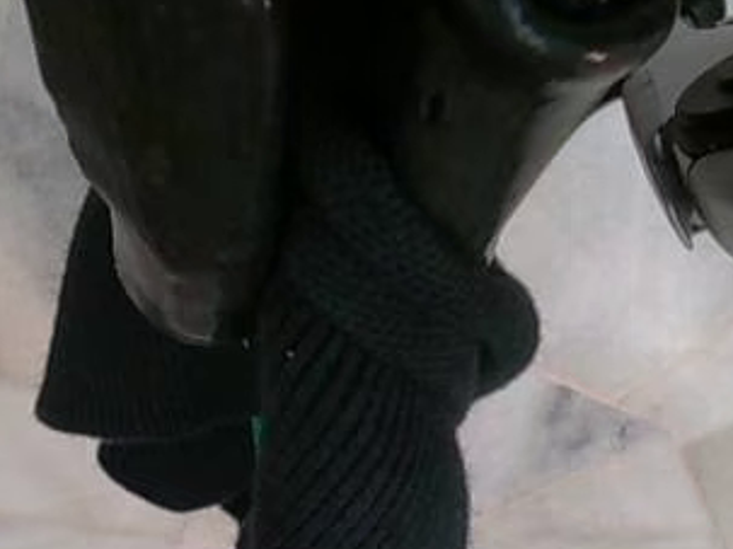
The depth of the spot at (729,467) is 99 cm.
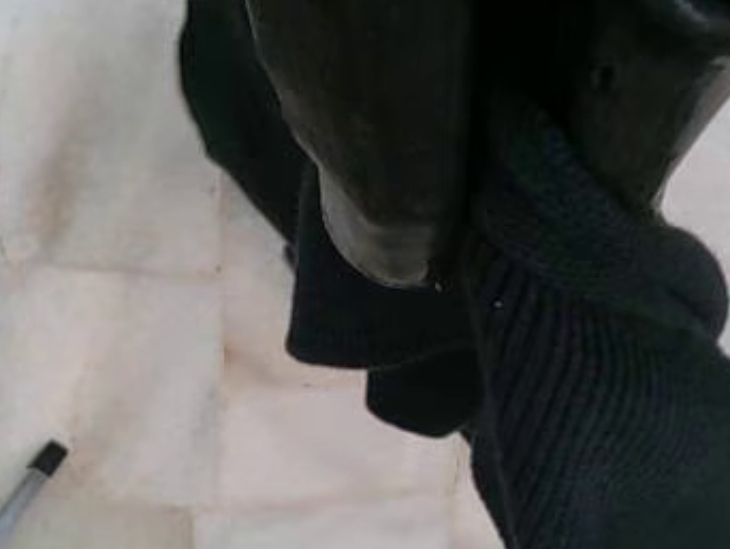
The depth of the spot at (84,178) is 82 cm.
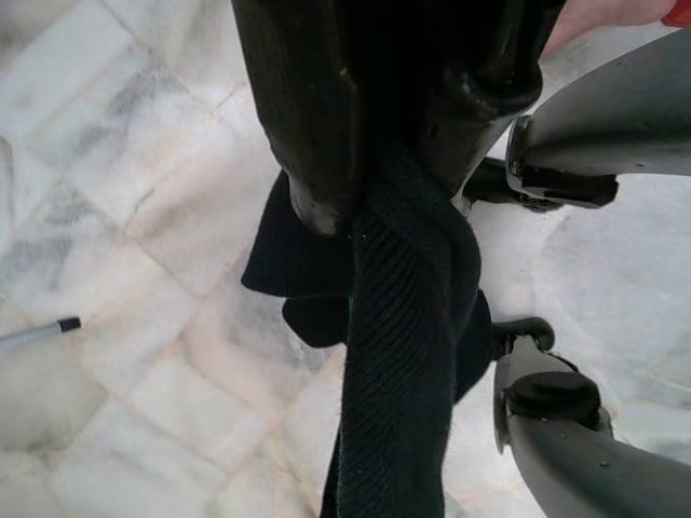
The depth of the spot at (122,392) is 85 cm.
